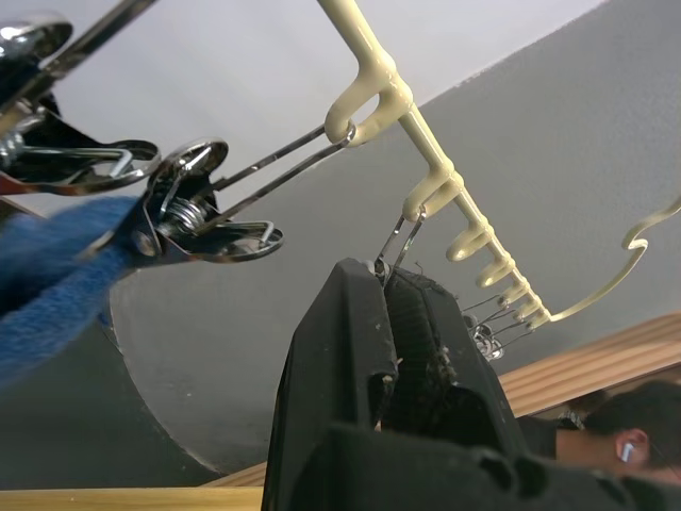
Q1. how far away is the spot at 385,273 from the camera in this shot
Answer in inches. Return JSON.
A1. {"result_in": 3.8}

Q2. i need the depth for the spot at 457,316
Answer in inches. Return JSON.
A2. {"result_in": 3.0}

Q3. Quick one: the spot at 421,350 nearer the lens than the spot at 346,489? Return JSON.
A3. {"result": false}

Q4. Tell me how far into the scene the spot at 436,425 sits, measured from the camera. Answer in inches. Return JSON.
A4. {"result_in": 2.6}

